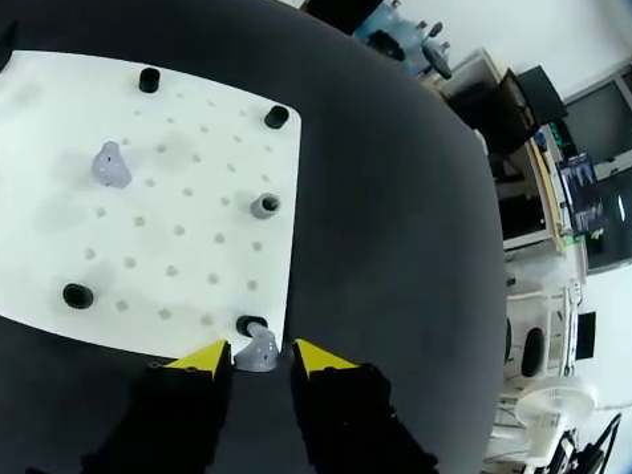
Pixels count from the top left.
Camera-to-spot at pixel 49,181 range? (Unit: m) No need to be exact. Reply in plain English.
Looks like 0.09 meters.
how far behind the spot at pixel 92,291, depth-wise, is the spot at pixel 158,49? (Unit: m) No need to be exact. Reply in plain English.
0.05 meters farther.
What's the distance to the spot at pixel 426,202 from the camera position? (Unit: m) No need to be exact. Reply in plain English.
Somewhere near 0.25 meters.
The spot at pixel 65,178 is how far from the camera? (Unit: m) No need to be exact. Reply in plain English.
Approximately 0.09 meters.
